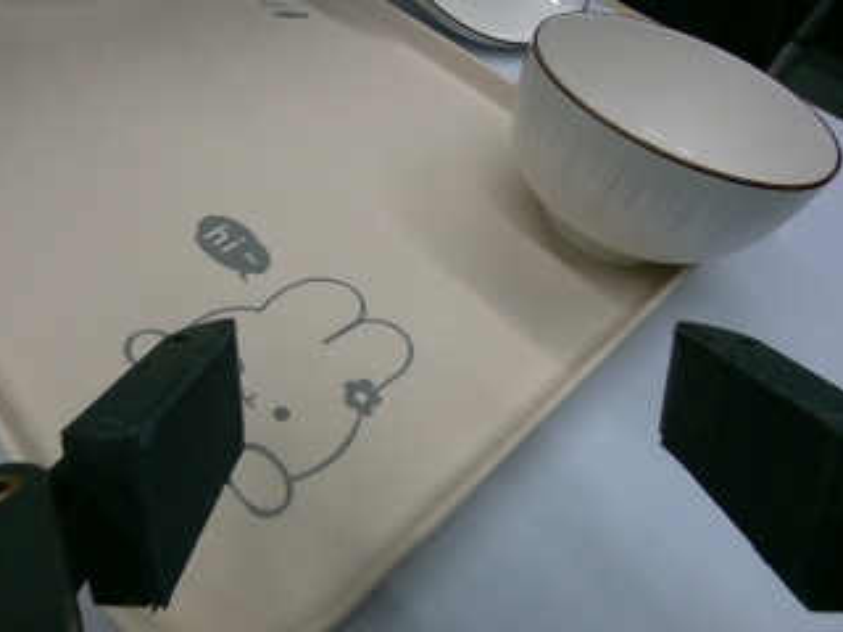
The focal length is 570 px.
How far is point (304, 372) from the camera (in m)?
0.171
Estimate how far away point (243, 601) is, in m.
0.128
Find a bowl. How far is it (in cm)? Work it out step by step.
Position in the image: (617, 159)
Edge pixels: (516, 99), (802, 206)
Size in pixels = sqrt((802 - 516)^2 + (206 - 99)^2) = 305 px
True size ≈ 10.1 cm
Depth = focal length * true size / size in pixels = 570 * 10.1 / 305 = 18.9 cm
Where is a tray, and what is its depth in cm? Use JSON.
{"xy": [140, 167], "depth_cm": 21.6}
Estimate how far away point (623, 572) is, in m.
0.152
